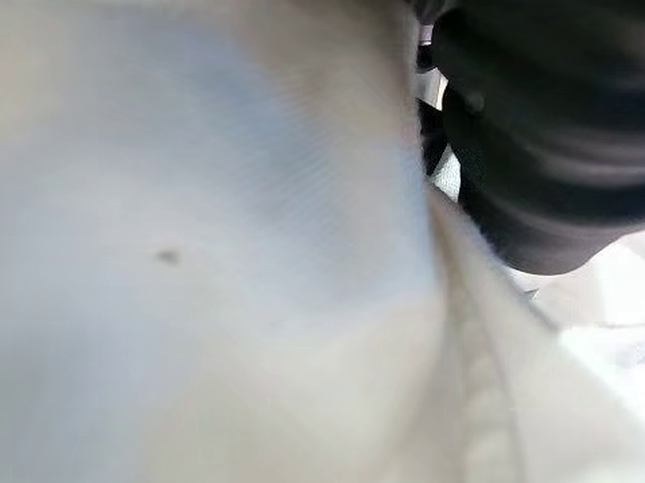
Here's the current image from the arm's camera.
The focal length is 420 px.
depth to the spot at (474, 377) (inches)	3.7
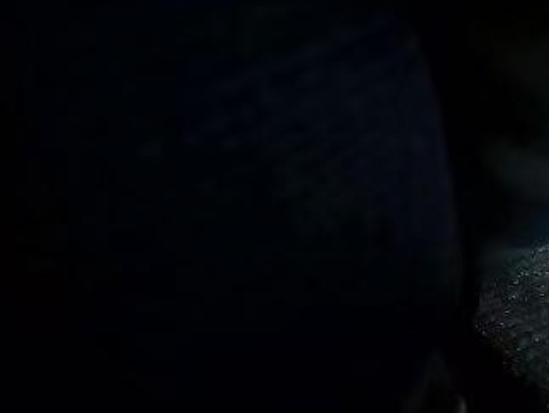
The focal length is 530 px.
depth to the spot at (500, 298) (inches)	2.5
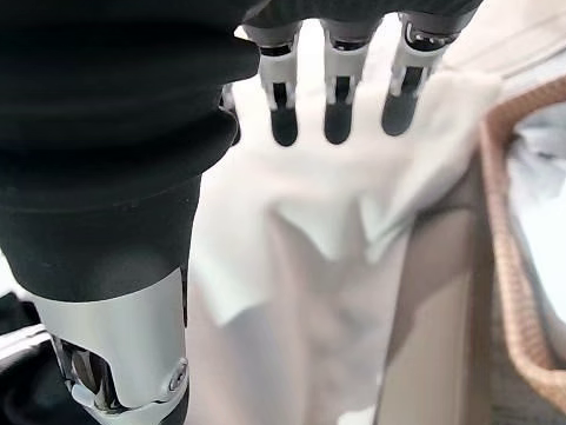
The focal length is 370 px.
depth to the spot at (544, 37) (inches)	28.8
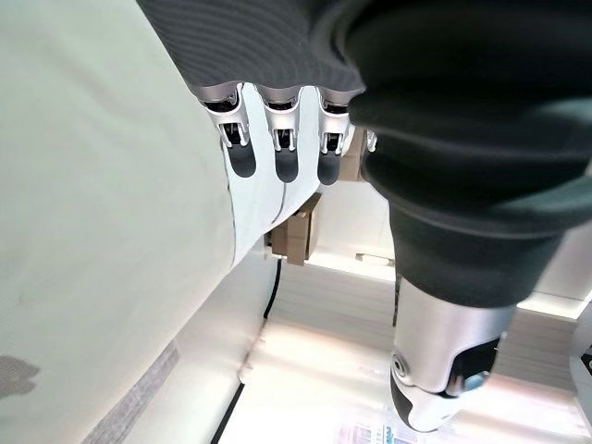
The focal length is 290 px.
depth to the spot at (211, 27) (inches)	2.8
